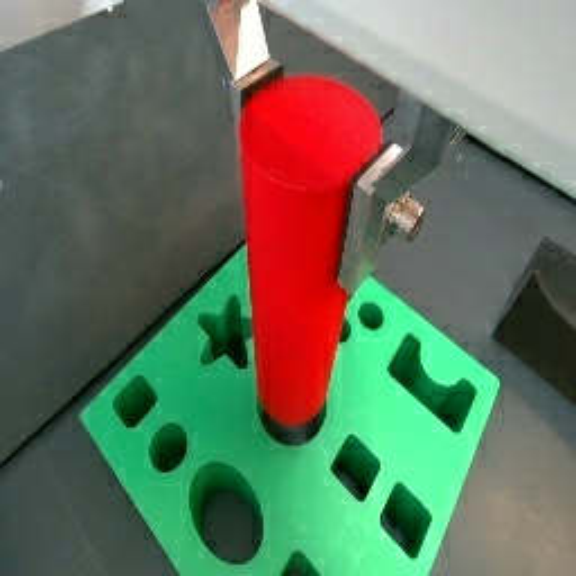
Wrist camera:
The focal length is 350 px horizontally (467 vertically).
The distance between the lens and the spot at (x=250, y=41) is 13.1 cm.
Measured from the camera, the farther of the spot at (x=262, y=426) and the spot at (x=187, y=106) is the spot at (x=187, y=106).
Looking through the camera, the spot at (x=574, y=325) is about 29.7 cm away.
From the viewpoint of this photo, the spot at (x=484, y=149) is 51.4 cm away.
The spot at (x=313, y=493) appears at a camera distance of 23.4 cm.
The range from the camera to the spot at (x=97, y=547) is 25.9 cm.
